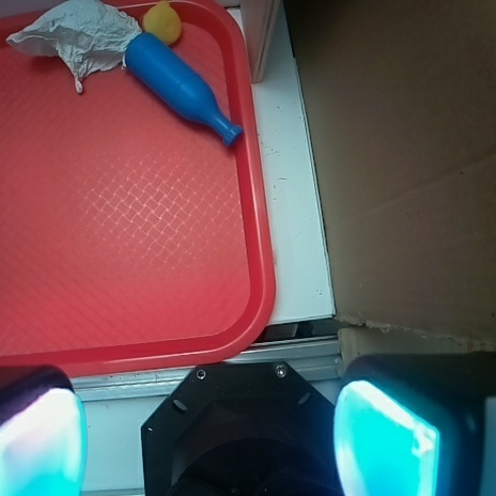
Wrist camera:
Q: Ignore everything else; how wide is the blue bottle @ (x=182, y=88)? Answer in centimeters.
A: It measures about 3 cm.
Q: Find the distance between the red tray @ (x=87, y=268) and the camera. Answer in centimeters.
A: Somewhere near 28 cm.
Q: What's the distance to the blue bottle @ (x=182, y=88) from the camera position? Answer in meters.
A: 0.26 m from the camera.
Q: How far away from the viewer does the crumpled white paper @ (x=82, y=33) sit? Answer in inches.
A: 10 in or so.
